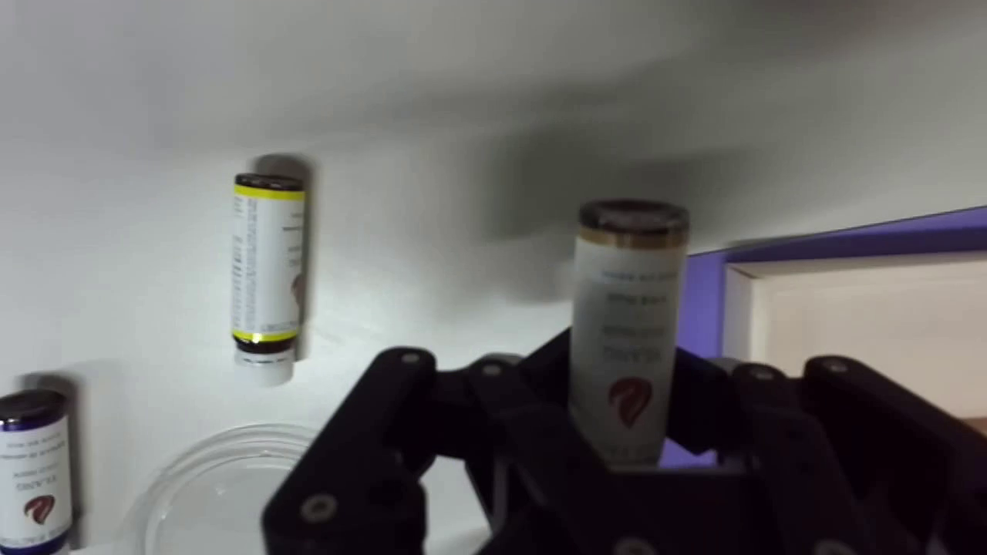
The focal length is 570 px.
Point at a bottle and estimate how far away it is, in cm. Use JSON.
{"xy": [268, 195], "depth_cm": 20.0}
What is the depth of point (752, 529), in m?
0.084
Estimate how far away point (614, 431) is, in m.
0.135
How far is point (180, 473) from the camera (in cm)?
24.3
